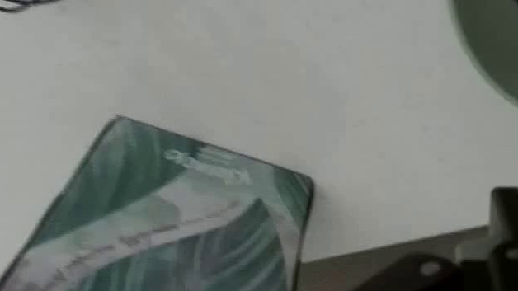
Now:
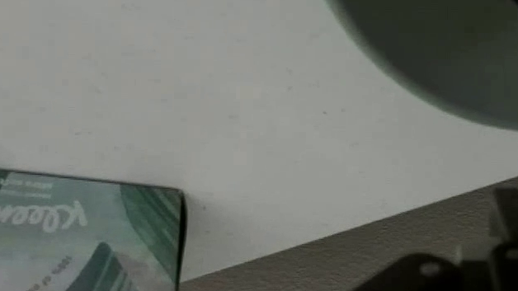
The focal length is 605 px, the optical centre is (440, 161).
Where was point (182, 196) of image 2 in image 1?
[312, 184]
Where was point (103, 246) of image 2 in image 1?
[259, 199]
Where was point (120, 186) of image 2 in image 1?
[273, 167]
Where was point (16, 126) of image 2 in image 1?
[222, 110]
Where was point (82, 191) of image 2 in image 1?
[249, 165]
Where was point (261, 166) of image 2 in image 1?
[370, 166]
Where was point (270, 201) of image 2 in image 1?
[371, 199]
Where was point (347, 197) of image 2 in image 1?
[428, 205]
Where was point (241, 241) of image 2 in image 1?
[342, 232]
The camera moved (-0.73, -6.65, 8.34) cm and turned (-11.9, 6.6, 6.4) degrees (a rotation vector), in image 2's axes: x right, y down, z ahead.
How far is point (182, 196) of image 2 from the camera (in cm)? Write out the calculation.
In image 1: (312, 184)
Lens distortion: small
Without the rotation = (312, 184) rotated by (11.9, -6.6, -6.4) degrees = (231, 75)
Parallax in y = 75 - 196 = -121 px
Pixels from centre = 75 - 161 = -86 px
Depth = (focal length * move down - pixels from centre * move ahead) / parallax = (605 * (-6.65) - (-86) * 8.34) / (-121) = (-4023.25 - (-717.24)) / (-121) = -3306.01 / (-121) = 27.3 cm
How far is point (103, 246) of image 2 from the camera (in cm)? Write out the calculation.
In image 1: (259, 199)
Lens distortion: small
Without the rotation = (259, 199) rotated by (11.9, -6.6, -6.4) degrees = (177, 97)
Parallax in y = 97 - 246 = -149 px
Pixels from centre = 97 - 161 = -64 px
Depth = (focal length * move down - pixels from centre * move ahead) / parallax = (605 * (-6.65) - (-64) * 8.34) / (-149) = (-4023.25 - (-533.76)) / (-149) = -3489.49 / (-149) = 23.4 cm
